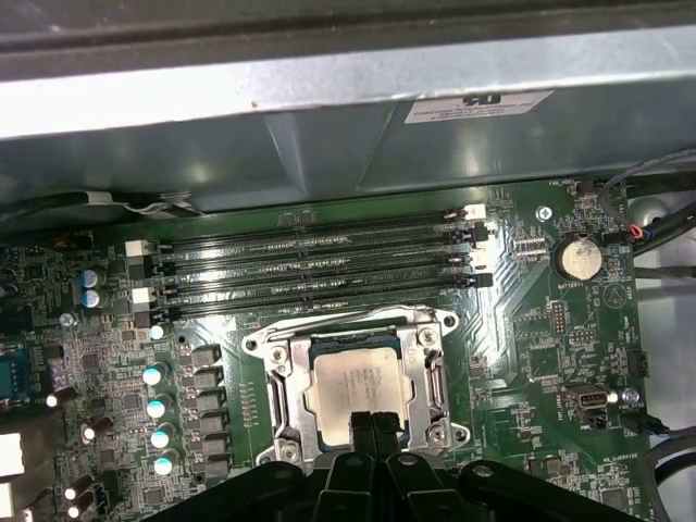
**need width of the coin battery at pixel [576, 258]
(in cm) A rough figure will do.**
2 cm

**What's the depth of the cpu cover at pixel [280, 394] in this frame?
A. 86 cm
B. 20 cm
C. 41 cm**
B.

